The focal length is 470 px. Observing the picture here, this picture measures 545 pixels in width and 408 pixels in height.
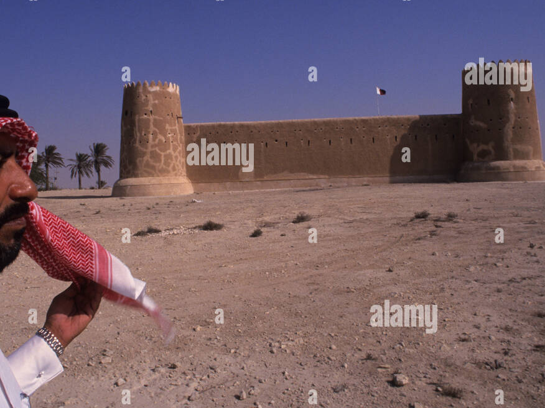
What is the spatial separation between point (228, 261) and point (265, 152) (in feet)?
54.2

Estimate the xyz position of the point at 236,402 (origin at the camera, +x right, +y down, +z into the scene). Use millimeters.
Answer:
(-234, 1248, 3004)

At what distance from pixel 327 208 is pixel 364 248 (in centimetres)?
502

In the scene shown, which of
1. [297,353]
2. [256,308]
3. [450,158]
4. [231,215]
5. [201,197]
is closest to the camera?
[297,353]

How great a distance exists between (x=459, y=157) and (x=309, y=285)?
65.1 ft

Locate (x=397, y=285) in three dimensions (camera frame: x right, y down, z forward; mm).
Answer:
(1378, 913, 5505)

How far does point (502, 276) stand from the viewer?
5.76 metres

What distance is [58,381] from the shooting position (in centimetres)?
324

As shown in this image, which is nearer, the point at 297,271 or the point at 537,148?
the point at 297,271

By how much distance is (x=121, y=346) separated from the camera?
3.90 m

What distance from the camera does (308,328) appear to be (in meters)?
4.30

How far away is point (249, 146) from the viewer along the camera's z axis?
23135 millimetres

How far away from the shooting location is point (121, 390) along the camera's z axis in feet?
10.3

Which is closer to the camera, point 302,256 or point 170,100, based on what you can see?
point 302,256

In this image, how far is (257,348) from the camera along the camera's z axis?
3878 millimetres

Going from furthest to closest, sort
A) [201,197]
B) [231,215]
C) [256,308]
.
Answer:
[201,197]
[231,215]
[256,308]

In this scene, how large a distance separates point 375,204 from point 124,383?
11024 mm

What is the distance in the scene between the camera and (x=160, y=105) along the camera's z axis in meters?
22.0

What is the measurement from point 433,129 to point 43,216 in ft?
76.9

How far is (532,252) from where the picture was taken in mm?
6924

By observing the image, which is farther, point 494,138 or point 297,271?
point 494,138

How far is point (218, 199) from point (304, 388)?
14.8 meters

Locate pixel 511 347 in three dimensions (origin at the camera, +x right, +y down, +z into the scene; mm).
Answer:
(1775, 1074, 3813)
